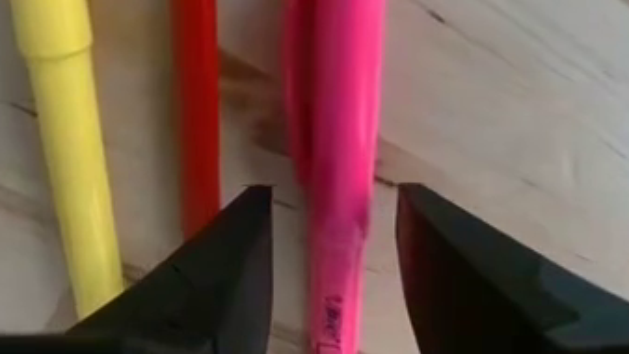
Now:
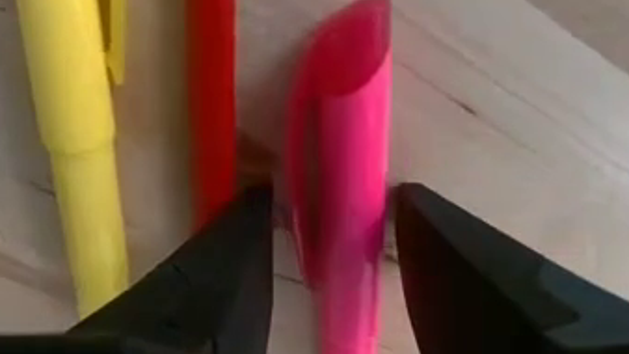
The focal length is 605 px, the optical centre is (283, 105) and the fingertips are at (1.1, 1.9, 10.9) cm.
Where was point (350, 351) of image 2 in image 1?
[340, 253]
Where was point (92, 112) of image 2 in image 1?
[68, 16]
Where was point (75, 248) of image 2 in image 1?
[54, 163]
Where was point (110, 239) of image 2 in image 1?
[90, 152]
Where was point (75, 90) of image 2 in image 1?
out of view
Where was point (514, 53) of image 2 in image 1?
out of view
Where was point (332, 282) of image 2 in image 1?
[323, 180]
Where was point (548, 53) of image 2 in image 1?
out of view
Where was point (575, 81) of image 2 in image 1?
out of view
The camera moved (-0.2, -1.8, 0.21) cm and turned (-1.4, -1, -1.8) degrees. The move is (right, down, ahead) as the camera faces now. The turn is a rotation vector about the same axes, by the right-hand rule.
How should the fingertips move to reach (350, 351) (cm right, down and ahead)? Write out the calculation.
Same point in image 1: (340, 253)
Lens distortion: small
With the camera's turn undone = (340, 253) rotated by (1.4, 1, 1.8) degrees = (346, 240)
Parallax in y = 240 - 351 = -111 px
Pixels from centre = 240 - 105 = 135 px
Depth = (focal length * move down - pixels from centre * move ahead) / parallax = (605 * (-1.8) - 135 * 0.21) / (-111) = (-1089 - 28.35) / (-111) = -1117.35 / (-111) = 10.1 cm
Right of the camera = (x - centre x) * depth / focal length = (350 - 283) * 10.1 / 605 = 1.1 cm
Down from the camera = (y - centre y) * depth / focal length = (351 - 105) * 10.1 / 605 = 4.1 cm
From the fingertips = (right, down, depth) - fingertips = (1.1, 4.1, 10.1) - (1.1, 1.9, 10.9) = (0.0, 2.2, -0.8) cm
Between the fingers? no
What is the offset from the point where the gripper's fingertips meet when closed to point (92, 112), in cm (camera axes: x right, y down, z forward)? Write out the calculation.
Same point in image 1: (68, 16)
Lens distortion: small
With the camera's turn undone = (68, 16) rotated by (1.4, 1, 1.8) degrees = (82, -5)
Parallax in y = -5 - 112 = -117 px
Pixels from centre = -5 - 105 = -110 px
Depth = (focal length * move down - pixels from centre * move ahead) / parallax = (605 * (-1.8) - (-110) * 0.21) / (-117) = (-1089 - (-23.1)) / (-117) = -1065.9 / (-117) = 9.1 cm
Right of the camera = (x - centre x) * depth / focal length = (92 - 283) * 9.1 / 605 = -2.9 cm
Down from the camera = (y - centre y) * depth / focal length = (112 - 105) * 9.1 / 605 = 0.1 cm
From the fingertips = (right, down, depth) - fingertips = (-2.9, 0.1, 9.1) - (1.1, 1.9, 10.9) = (-4.0, -1.8, -1.8) cm
Between the fingers? no
